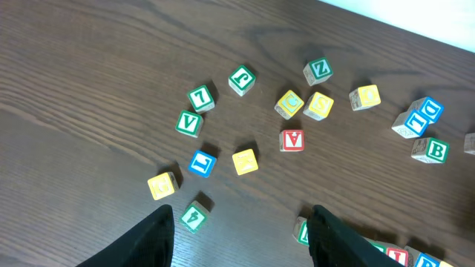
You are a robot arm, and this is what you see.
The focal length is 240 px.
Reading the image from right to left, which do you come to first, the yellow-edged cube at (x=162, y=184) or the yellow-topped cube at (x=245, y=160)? The yellow-topped cube
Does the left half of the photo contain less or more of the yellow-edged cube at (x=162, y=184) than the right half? More
